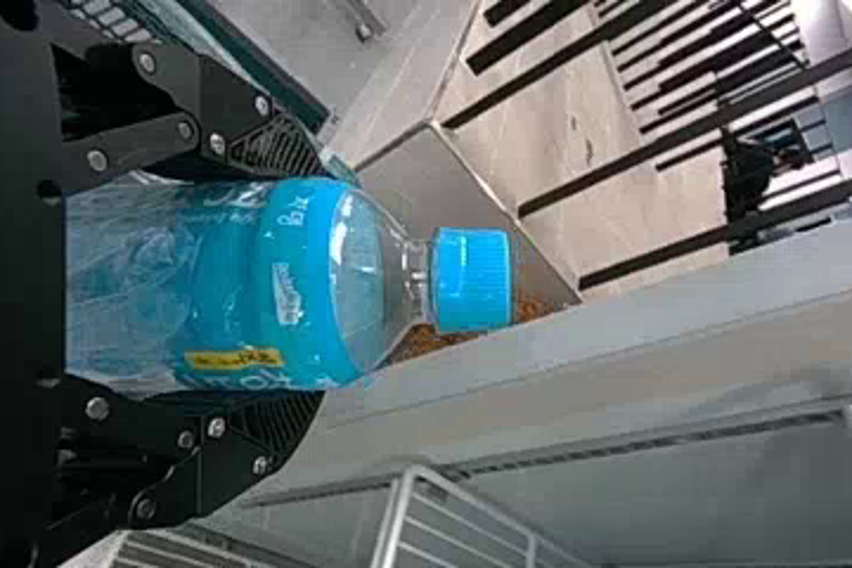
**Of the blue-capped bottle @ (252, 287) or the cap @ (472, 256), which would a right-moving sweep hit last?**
the cap

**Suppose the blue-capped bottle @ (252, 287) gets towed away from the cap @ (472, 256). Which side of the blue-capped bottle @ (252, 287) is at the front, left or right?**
left

